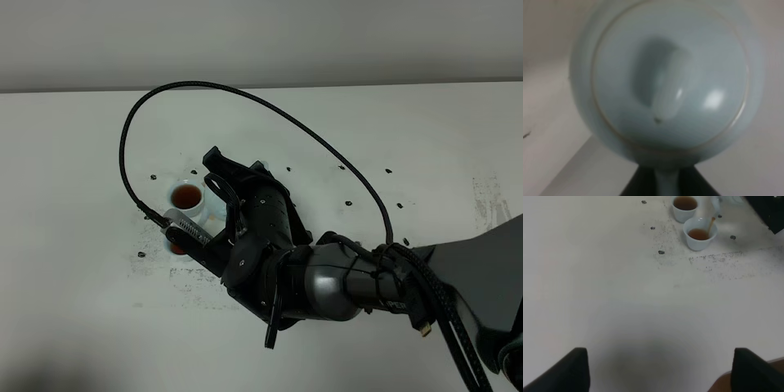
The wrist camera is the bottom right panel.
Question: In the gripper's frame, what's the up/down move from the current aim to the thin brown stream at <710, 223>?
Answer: 22 millimeters up

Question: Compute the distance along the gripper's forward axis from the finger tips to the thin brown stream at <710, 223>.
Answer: Approximately 334 millimeters

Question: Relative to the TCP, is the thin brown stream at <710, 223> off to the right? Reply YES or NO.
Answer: YES

